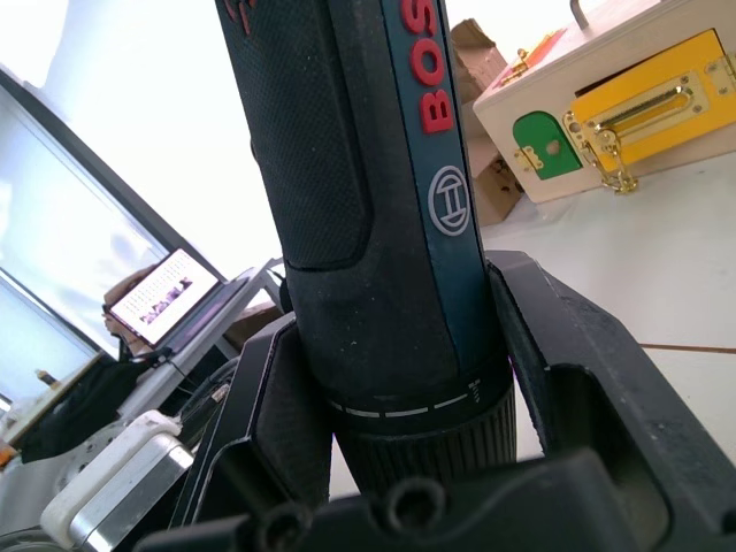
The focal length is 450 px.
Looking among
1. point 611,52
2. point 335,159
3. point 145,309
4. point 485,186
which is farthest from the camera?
point 145,309

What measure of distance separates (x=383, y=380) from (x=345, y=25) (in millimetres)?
52

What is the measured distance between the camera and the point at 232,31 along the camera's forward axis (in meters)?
0.065

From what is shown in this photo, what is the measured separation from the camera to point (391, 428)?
7.4 cm

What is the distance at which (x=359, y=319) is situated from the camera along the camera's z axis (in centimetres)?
7.0

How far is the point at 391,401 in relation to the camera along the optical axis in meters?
0.073

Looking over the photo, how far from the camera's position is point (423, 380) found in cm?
7.1

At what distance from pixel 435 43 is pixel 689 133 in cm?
36.9

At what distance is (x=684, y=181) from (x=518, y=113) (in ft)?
0.489

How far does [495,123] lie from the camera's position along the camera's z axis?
0.437 m

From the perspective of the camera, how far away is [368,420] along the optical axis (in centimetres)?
7.5

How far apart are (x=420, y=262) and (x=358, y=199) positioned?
1.3 cm

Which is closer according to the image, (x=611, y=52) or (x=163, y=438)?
(x=163, y=438)

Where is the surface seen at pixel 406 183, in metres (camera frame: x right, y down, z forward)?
(0.006, -0.013, 0.064)

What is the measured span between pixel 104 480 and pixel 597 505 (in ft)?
0.450

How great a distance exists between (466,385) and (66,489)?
12.6 cm

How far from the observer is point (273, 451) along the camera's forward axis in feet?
0.205

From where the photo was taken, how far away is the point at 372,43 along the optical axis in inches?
2.34

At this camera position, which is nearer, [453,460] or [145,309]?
[453,460]

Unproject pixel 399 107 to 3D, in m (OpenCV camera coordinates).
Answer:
(0.004, -0.023, 0.062)

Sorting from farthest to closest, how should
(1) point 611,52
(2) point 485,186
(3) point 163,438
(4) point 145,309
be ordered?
1. (4) point 145,309
2. (2) point 485,186
3. (1) point 611,52
4. (3) point 163,438

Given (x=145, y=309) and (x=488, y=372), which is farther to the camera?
(x=145, y=309)

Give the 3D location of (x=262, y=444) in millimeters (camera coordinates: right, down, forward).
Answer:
(-14, 24, 61)
